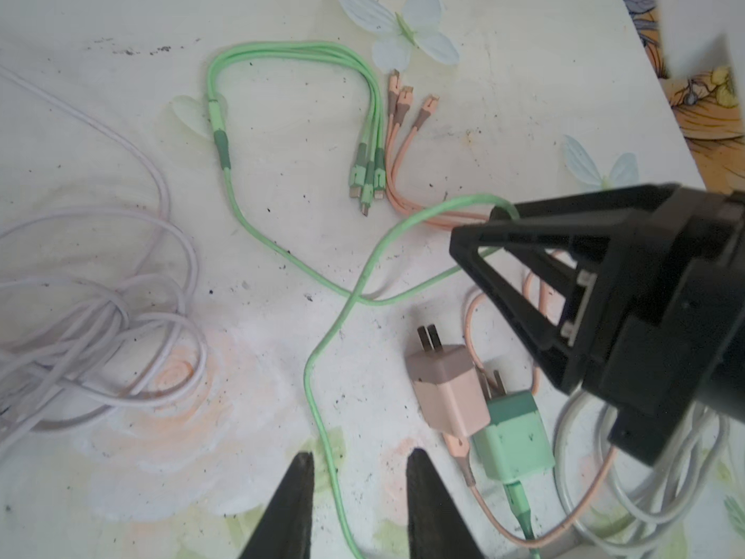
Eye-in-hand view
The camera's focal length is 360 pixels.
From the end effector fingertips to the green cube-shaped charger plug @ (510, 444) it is 169 millimetres.
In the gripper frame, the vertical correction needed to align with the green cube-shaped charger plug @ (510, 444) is 106 millimetres down.
